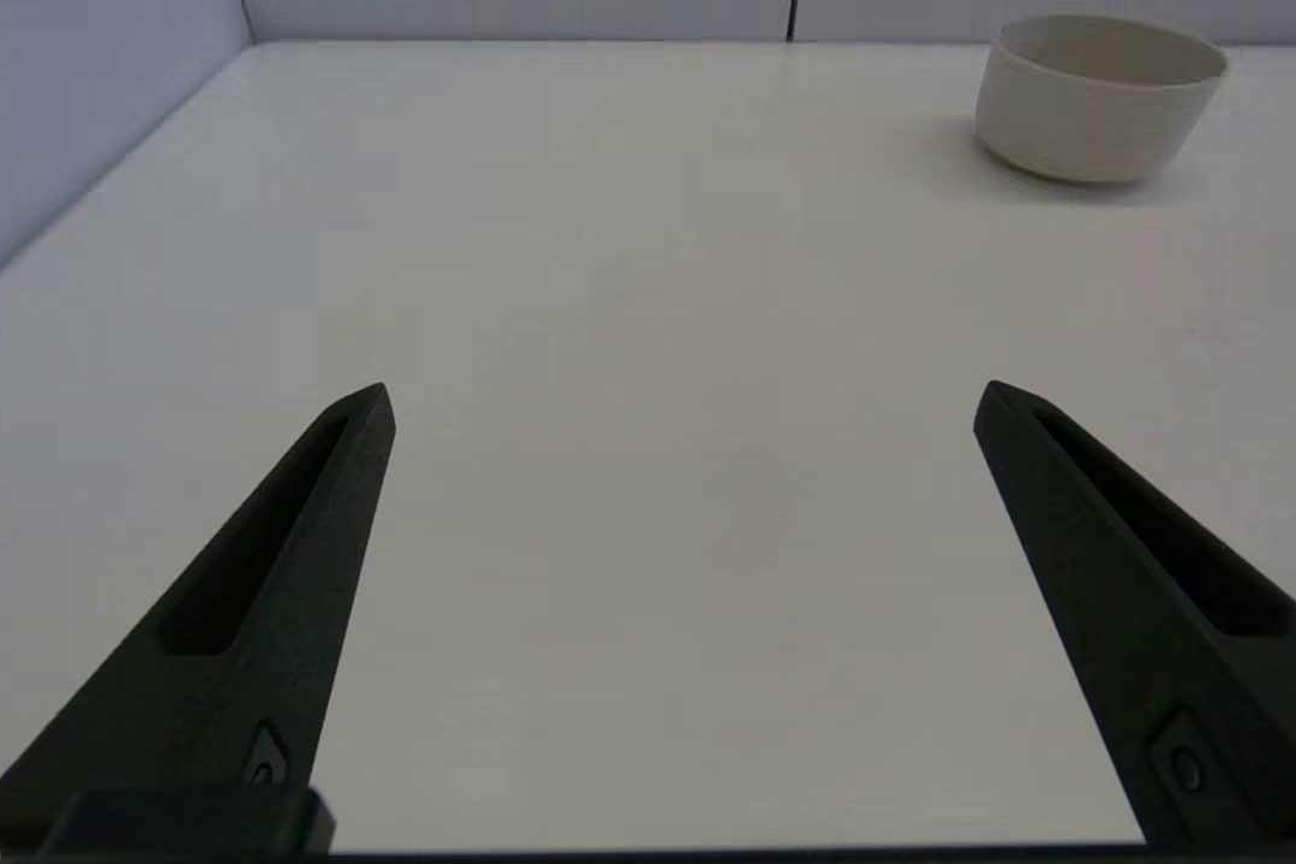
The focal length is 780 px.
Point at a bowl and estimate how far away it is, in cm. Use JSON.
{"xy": [1099, 96], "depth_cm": 37.0}
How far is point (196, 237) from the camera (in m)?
0.367
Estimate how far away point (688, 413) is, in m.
0.279
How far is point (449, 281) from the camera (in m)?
0.340
